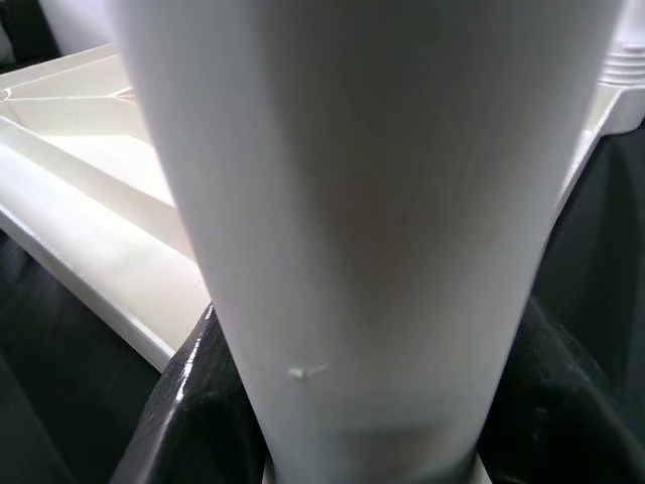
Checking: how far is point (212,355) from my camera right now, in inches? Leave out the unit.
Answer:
2.5
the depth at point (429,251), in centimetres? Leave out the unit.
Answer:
5.1
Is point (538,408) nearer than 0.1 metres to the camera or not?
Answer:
yes
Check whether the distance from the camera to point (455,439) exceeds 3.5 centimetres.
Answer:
yes
